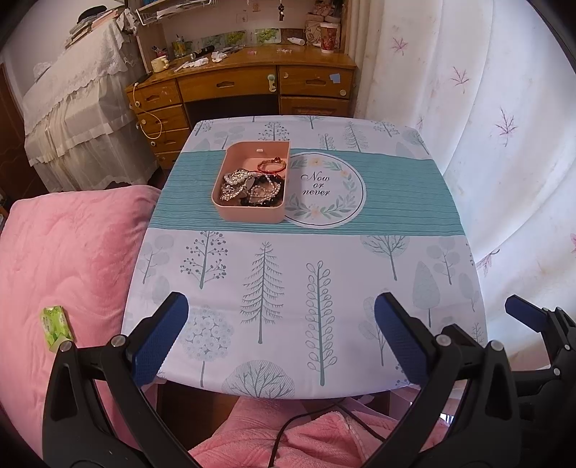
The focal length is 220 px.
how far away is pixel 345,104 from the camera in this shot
925 millimeters
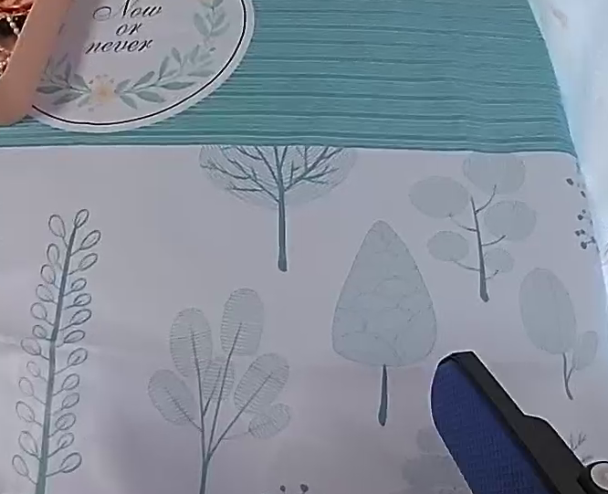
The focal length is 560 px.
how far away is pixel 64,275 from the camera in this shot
321 millimeters
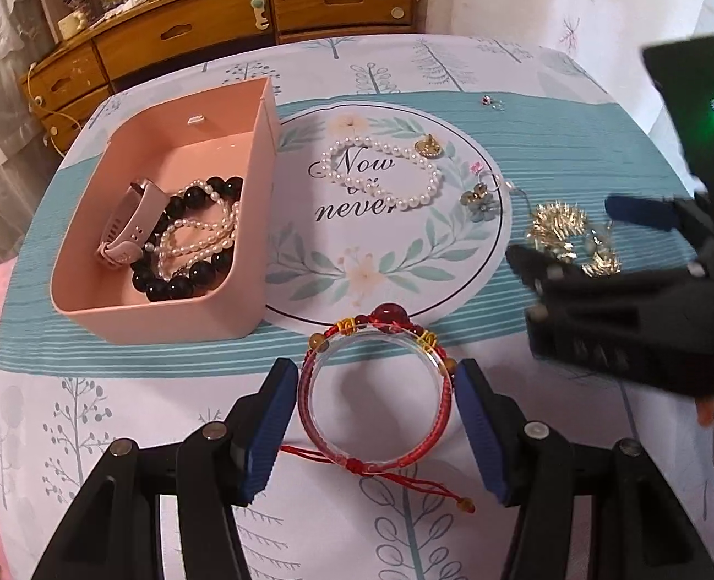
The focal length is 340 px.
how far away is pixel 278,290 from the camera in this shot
181 millimeters
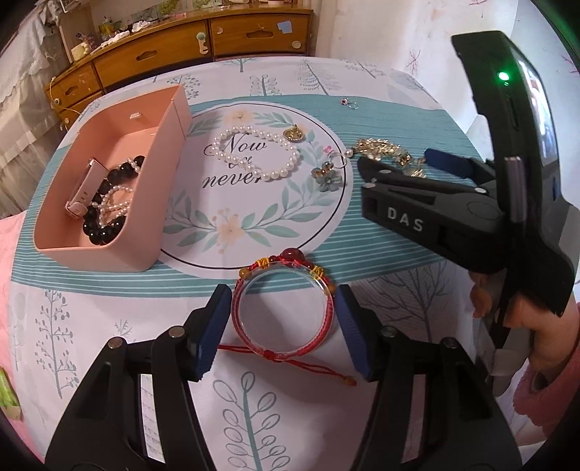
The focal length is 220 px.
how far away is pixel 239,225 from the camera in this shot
158 millimeters
